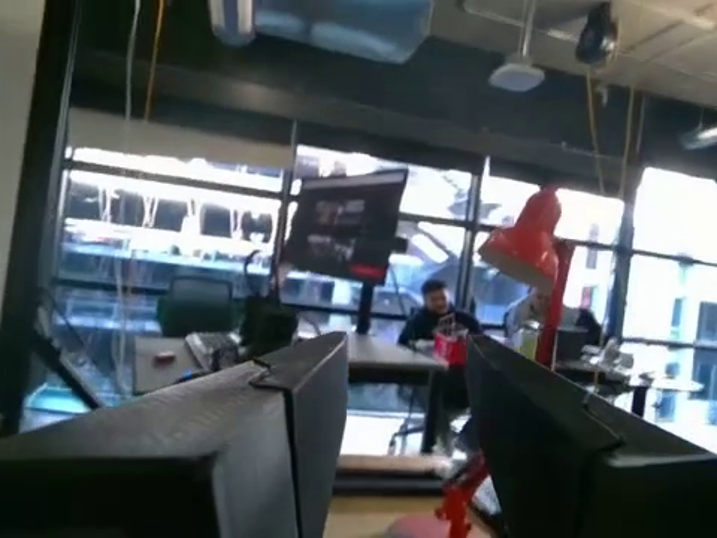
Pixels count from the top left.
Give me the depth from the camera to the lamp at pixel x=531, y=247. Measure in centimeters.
65.8cm.
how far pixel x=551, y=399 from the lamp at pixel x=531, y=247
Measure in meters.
0.624m.
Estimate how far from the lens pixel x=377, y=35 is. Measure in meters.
3.094m.
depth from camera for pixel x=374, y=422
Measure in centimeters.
342.1cm.
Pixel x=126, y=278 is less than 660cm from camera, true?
Yes.
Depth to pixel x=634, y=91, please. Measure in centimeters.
398.8cm.
